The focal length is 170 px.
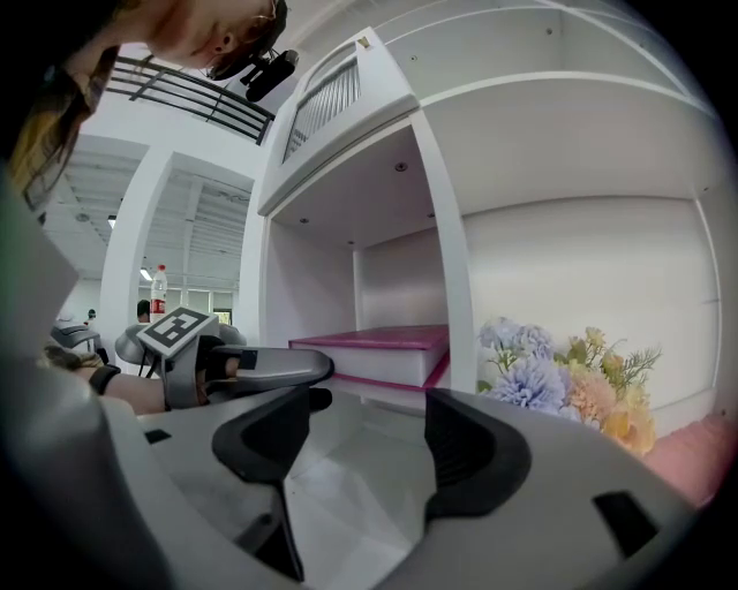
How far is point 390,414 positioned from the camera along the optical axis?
1.201 ft

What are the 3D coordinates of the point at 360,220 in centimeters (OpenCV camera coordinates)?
(-1.6, -13.4, 29.6)

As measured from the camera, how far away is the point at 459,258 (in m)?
0.10

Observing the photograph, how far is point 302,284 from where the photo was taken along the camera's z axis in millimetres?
308

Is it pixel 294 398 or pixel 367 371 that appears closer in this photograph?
pixel 294 398

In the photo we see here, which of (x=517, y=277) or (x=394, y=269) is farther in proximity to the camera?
(x=394, y=269)

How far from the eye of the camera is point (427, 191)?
22.0 centimetres

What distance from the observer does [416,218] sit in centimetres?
29.3

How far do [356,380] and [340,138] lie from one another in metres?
0.24

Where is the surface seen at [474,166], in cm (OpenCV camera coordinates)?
(13.9, -17.1, 17.8)

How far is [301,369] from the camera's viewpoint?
5.31 inches

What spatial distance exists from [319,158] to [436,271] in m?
0.27

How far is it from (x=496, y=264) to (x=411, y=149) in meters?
0.24

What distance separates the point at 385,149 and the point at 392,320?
314 millimetres

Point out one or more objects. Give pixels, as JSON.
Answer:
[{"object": "flowers", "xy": [565, 386]}]

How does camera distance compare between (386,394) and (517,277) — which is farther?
(517,277)

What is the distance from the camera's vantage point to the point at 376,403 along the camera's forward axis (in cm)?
39.1

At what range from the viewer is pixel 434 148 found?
0.11 meters
